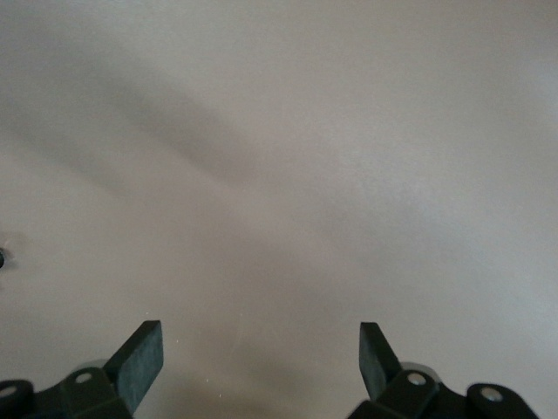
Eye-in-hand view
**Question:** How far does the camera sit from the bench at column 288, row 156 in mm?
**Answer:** ~278 millimeters.

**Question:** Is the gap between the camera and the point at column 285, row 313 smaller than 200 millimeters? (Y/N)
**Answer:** N.

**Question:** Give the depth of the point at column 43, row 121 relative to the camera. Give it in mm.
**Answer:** ~251 millimeters.

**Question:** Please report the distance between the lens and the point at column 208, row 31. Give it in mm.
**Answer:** ~240 millimeters.

